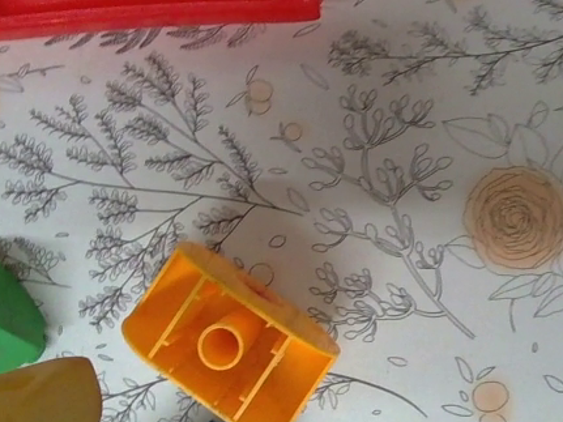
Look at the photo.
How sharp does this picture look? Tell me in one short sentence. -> The picture is a little soft and grainy, but the main shapes are clear.
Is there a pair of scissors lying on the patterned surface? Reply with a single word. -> No
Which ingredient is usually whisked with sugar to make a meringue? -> Egg whites
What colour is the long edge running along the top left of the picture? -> Red
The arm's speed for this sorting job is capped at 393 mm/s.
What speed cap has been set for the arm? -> 393 mm/s
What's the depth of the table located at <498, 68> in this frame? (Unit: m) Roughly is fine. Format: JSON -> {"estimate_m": 0.18}
